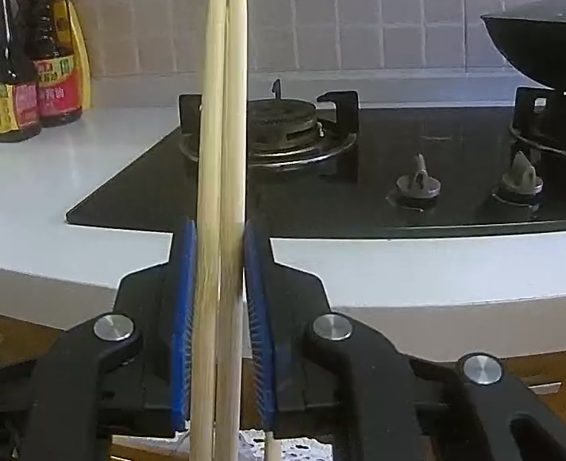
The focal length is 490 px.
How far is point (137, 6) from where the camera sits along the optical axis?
2.625 feet

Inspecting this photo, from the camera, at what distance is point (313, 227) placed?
397mm

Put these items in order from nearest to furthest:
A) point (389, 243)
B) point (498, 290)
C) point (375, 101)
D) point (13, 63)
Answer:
point (498, 290) → point (389, 243) → point (13, 63) → point (375, 101)

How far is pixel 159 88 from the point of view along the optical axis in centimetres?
85.8

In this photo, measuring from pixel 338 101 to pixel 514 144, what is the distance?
0.225 metres

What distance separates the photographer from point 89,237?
1.283ft

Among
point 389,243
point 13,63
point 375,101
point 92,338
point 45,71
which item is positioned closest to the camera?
point 92,338

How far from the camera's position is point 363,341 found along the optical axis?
0.280 feet

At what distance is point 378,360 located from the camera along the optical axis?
0.267ft

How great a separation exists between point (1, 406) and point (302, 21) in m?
0.817

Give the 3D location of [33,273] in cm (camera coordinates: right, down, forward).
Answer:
(-18.5, 4.0, 33.6)

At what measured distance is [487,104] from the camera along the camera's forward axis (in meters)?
0.760

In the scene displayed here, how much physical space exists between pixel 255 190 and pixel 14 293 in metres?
0.241

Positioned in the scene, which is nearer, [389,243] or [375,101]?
[389,243]

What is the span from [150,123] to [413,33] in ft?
1.540

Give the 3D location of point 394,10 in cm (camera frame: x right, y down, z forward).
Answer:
(19.8, -36.2, 75.6)

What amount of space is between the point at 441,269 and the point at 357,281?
0.060m

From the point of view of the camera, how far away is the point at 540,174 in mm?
449

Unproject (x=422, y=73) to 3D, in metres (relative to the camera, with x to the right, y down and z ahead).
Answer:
(0.249, -0.261, 0.797)

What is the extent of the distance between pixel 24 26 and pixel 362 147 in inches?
22.65

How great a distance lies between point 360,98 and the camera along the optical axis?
2.668 feet

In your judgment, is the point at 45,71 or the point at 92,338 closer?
the point at 92,338
